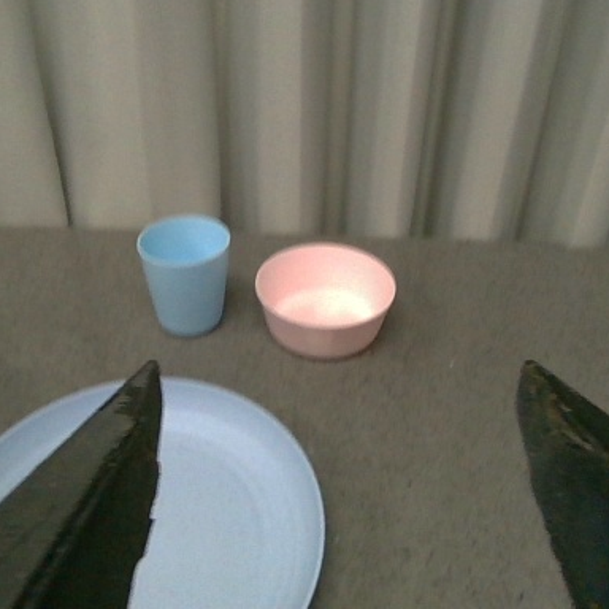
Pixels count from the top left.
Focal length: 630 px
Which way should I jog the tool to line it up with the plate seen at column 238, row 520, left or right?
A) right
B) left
B
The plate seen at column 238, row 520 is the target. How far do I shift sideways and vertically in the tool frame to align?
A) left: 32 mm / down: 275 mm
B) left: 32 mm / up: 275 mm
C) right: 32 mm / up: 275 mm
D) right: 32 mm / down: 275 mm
A
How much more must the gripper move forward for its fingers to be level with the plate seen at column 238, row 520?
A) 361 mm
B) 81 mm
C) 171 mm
C
